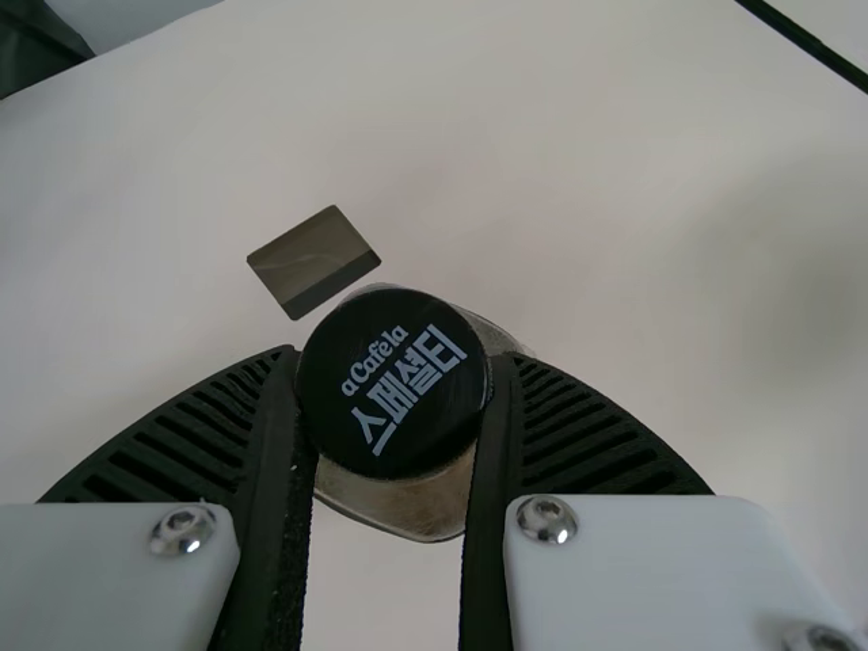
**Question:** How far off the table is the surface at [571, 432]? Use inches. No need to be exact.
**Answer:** 7

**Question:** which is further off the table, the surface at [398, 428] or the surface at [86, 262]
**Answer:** surface at [398, 428]

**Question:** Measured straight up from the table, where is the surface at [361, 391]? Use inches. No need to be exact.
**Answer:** 7

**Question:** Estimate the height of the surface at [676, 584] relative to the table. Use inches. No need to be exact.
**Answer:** 8

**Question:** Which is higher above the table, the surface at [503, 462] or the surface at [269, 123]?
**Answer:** surface at [503, 462]

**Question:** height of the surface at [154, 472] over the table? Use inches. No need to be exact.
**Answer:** 7

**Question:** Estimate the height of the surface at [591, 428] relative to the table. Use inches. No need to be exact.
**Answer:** 7

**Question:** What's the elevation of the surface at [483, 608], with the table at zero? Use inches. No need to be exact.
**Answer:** 8

